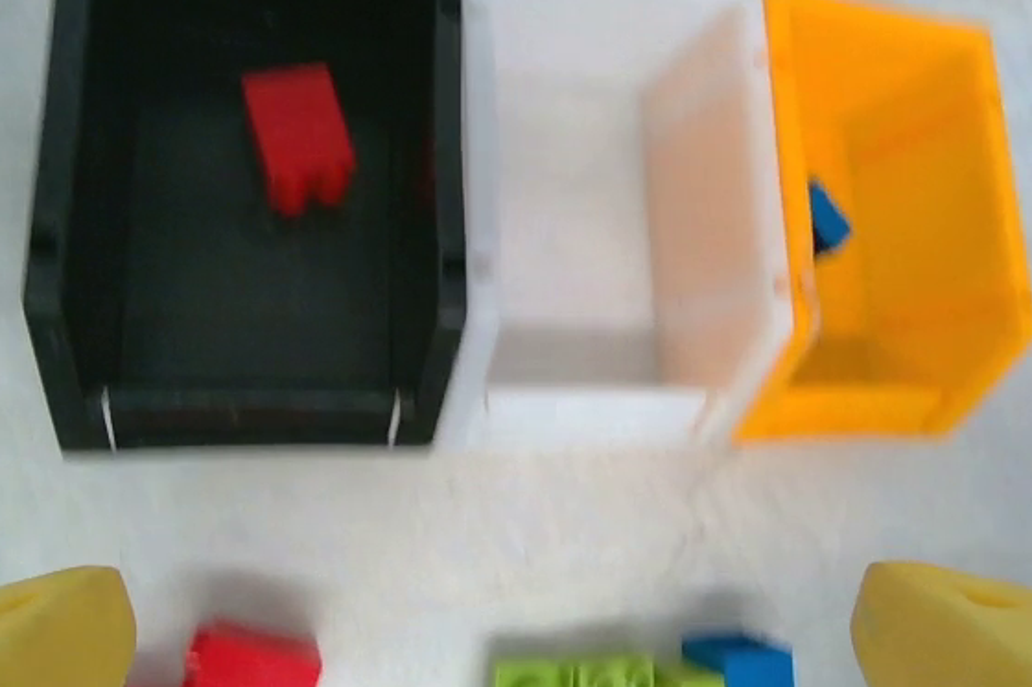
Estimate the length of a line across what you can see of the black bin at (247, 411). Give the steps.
Actual size ≈ 12.3 cm
Opposite edges: (36, 171), (468, 162)
Size in pixels = √((468 - 36)² + (171 - 162)²) = 432 px
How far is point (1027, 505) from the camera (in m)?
0.38
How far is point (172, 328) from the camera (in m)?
0.27
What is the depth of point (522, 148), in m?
0.32
